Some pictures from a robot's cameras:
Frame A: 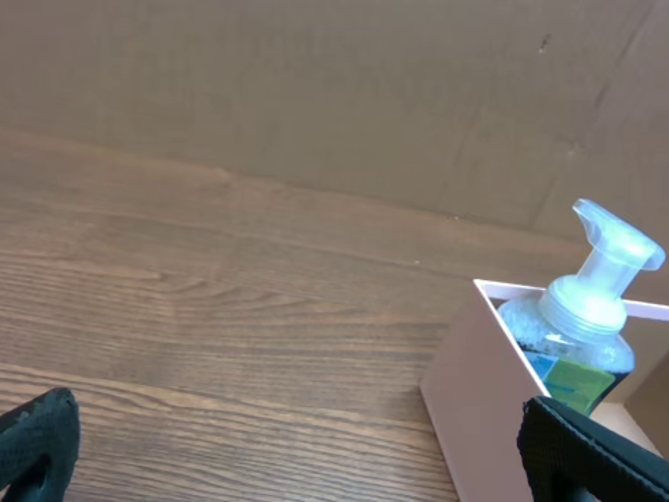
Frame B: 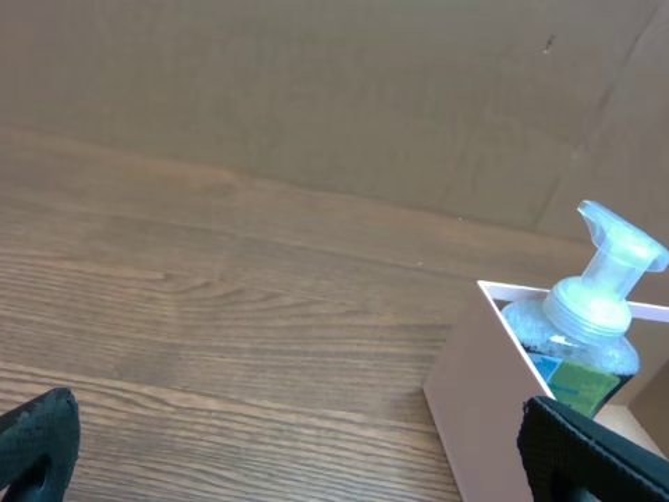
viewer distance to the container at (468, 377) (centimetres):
28.9
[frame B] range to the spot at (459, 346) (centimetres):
30.6
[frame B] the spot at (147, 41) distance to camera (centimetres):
50.7
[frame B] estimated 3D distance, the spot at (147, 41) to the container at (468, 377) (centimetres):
49.1
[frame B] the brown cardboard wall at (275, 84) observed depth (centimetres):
54.2
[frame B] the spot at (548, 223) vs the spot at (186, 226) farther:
spot at (548, 223)
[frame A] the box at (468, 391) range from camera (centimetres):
28.3
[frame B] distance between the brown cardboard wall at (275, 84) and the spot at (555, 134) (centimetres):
36.3
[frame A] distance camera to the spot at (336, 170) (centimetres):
60.9
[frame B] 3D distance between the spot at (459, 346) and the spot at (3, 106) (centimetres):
59.9
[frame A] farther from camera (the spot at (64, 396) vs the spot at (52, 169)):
spot at (52, 169)
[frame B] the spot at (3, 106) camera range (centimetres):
53.4
